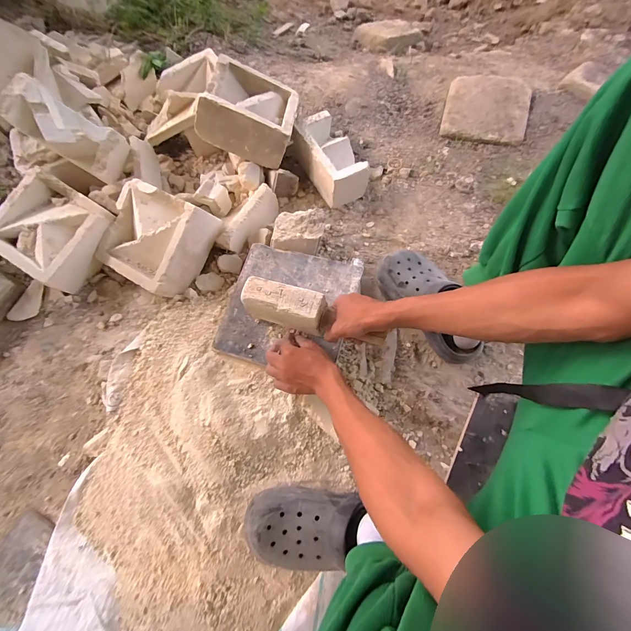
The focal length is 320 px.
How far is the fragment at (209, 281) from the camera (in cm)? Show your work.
Edge pixels: (194, 282), (224, 282)
True size ≈ 6.8 cm
Size in pixels = 224 - 194 = 30 px
Depth = focal length · true size / size in pixels = 320 · 6.8 / 30 = 72.5 cm
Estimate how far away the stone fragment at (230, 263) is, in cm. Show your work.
Edge pixels: (216, 264), (242, 264)
True size ≈ 6.0 cm
Size in pixels = 242 - 216 = 26 px
Depth = focal length · true size / size in pixels = 320 · 6.0 / 26 = 73.8 cm
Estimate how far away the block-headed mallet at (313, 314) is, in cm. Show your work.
Edge pixels: (240, 297), (385, 333)
True size ≈ 26.1 cm
Size in pixels = √((385 - 240)² + (333 - 297)²) = 149 px
Depth = focal length · true size / size in pixels = 320 · 26.1 / 149 = 56.1 cm
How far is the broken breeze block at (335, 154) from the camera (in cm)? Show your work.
Edge pixels: (301, 118), (358, 199)
True size ≈ 24.7 cm
Size in pixels = √((358 - 301)² + (199 - 118)²) = 99 px
Depth = focal length · true size / size in pixels = 320 · 24.7 / 99 = 79.8 cm
